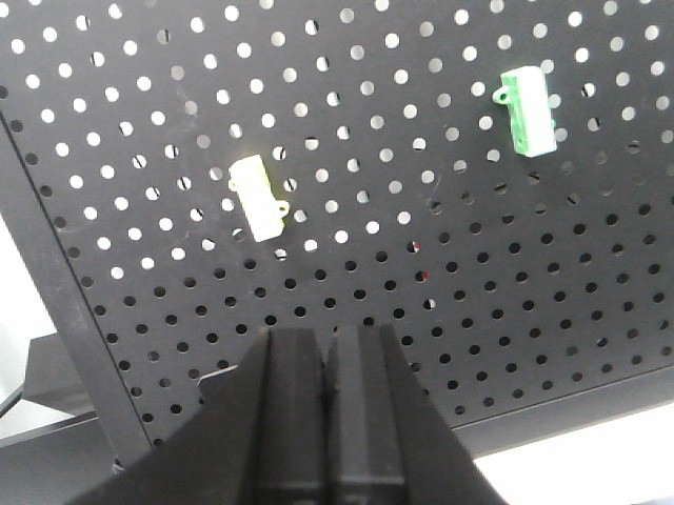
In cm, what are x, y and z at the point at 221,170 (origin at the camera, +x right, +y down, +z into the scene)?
(-4.8, -2.7, 24.2)

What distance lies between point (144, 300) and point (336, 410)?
197mm

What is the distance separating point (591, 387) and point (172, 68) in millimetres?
262

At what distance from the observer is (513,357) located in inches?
10.57

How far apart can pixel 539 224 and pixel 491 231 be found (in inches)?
0.92

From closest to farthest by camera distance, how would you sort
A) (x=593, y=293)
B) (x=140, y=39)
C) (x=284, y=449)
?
1. (x=284, y=449)
2. (x=140, y=39)
3. (x=593, y=293)

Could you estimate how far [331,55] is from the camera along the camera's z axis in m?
0.23

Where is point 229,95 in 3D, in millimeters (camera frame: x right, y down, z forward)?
(-43, -61, 235)

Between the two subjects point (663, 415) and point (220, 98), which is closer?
point (220, 98)

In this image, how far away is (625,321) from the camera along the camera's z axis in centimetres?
26.5

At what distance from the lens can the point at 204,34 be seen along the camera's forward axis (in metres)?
0.23

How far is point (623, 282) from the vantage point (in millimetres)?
262

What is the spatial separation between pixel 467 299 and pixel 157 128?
169 mm

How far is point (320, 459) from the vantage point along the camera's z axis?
0.07m

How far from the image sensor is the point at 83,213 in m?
0.25

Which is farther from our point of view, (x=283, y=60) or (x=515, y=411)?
(x=515, y=411)

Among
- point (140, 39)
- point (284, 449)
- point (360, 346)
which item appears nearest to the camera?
point (284, 449)

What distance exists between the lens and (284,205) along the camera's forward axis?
0.24m

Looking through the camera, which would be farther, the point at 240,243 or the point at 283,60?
the point at 240,243

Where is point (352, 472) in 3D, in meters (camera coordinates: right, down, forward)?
(0.004, 0.033, 0.070)

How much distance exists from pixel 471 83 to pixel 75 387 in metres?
0.28

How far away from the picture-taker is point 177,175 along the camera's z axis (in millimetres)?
243

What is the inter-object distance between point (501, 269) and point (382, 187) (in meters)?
0.07
